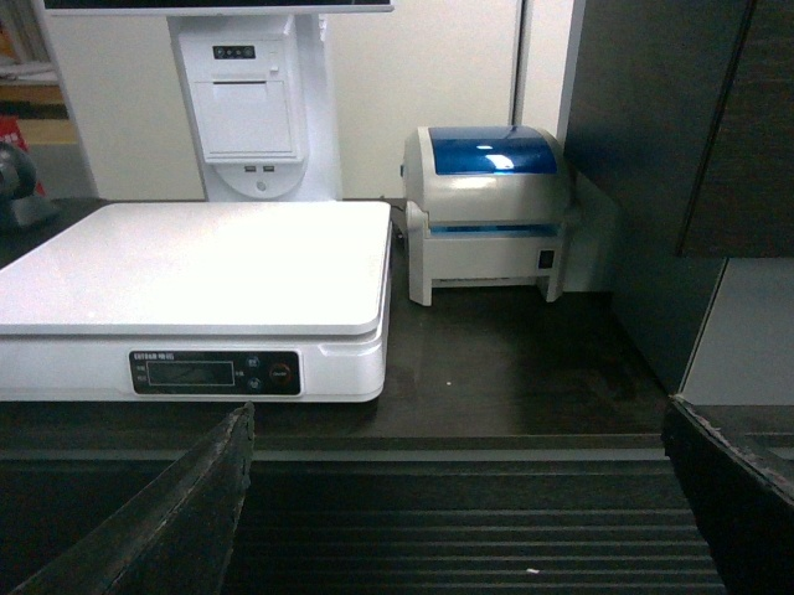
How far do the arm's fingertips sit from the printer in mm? 428mm
